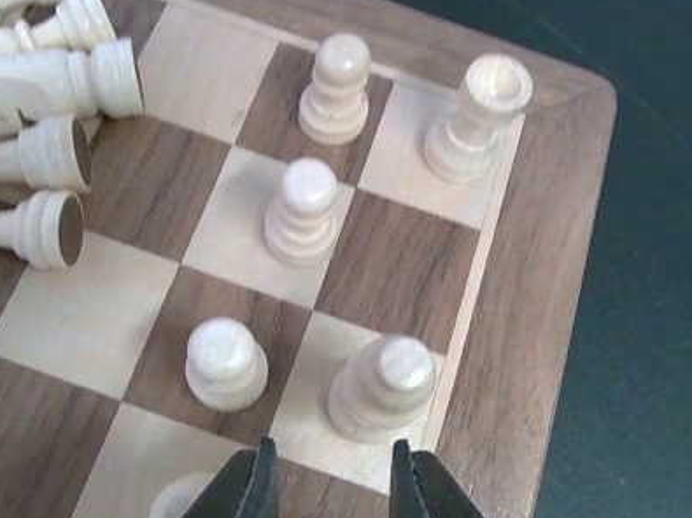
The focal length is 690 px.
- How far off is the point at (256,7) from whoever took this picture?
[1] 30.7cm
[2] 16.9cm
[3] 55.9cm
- 2
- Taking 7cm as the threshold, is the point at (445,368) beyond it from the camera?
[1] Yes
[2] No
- 1
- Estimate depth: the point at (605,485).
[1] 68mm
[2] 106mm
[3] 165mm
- 3
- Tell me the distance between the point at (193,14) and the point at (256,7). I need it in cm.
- 1.6cm
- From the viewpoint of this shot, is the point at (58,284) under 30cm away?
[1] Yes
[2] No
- 1
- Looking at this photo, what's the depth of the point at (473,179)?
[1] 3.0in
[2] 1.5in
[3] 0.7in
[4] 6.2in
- 4
